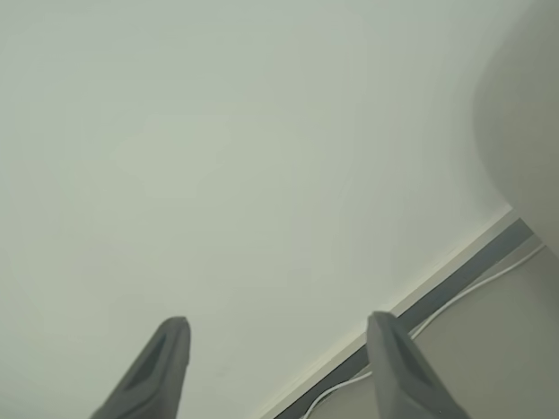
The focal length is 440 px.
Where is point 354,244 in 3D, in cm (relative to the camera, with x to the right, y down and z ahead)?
(11.7, 5.8, 69.3)

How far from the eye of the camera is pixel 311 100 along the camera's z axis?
578 millimetres

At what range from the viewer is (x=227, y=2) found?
1.691 feet

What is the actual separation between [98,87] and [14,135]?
0.13m

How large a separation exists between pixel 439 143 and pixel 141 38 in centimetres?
40.8

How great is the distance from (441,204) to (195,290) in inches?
16.17

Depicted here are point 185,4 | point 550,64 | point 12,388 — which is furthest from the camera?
point 12,388

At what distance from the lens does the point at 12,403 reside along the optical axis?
79.1 centimetres

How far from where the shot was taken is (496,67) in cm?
42.6

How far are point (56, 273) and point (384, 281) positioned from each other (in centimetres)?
52.9

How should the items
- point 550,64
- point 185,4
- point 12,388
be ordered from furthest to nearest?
point 12,388 → point 185,4 → point 550,64

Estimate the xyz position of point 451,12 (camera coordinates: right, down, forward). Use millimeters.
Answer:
(203, -232, 542)

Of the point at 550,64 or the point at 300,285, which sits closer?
the point at 550,64

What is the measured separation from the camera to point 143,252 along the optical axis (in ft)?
2.18

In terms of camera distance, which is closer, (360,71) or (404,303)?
(360,71)

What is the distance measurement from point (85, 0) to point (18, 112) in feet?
0.54

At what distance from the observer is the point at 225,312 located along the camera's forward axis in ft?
2.41

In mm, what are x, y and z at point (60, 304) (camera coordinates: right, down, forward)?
(-361, 157, 697)

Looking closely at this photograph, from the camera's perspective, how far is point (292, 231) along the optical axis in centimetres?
67.1

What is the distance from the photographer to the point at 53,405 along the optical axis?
0.81 m

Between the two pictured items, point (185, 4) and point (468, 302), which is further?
point (468, 302)

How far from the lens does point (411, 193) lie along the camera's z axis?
65.8 cm

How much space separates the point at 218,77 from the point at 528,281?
524 mm
